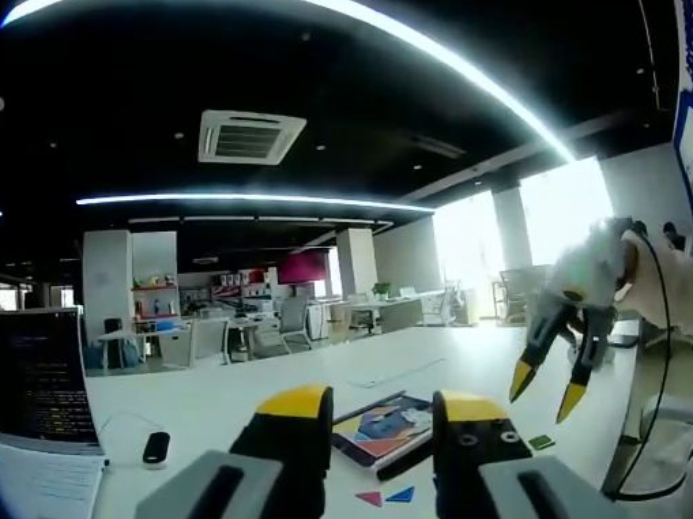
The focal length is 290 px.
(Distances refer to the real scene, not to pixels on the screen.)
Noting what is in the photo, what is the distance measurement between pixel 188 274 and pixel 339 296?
9.935 ft

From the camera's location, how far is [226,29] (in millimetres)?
1361

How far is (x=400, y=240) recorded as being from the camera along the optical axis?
5.315 m

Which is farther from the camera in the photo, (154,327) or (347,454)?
(154,327)

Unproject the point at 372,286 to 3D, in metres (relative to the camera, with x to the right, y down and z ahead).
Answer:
(0.456, 0.483, 5.052)

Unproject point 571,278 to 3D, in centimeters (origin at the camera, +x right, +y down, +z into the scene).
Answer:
(20.5, 1.9, 20.4)

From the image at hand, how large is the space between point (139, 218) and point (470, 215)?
5.914 m

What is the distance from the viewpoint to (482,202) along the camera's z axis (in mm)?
4402

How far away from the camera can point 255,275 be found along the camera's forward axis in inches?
201.59

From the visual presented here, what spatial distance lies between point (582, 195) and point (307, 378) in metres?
4.208

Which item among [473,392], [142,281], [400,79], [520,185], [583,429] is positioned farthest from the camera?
[520,185]

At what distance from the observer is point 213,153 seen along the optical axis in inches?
98.78

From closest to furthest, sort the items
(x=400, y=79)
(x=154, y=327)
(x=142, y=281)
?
(x=400, y=79) < (x=154, y=327) < (x=142, y=281)

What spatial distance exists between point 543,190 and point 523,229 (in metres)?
0.712

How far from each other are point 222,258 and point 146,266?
6.331 ft

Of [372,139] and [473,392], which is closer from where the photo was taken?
[473,392]

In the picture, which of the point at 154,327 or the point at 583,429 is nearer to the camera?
the point at 583,429

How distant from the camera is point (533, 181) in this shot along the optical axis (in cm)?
360.3

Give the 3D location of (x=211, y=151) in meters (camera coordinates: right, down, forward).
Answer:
(-1.354, -1.046, 2.474)

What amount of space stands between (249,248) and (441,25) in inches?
193.77

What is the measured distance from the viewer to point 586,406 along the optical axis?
11.65 inches

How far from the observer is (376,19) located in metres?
1.239

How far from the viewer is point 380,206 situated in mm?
4693
